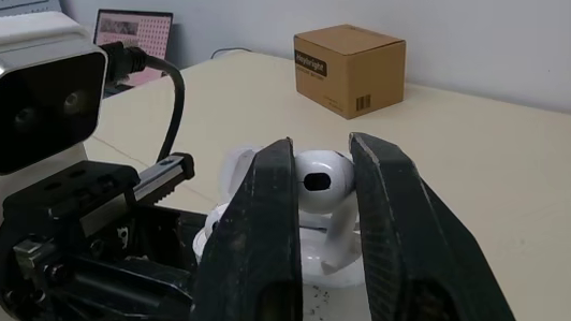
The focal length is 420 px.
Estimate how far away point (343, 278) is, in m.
0.098
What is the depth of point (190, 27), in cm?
95.7
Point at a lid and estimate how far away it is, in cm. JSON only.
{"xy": [349, 40], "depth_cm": 60.0}
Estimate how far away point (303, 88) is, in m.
0.654
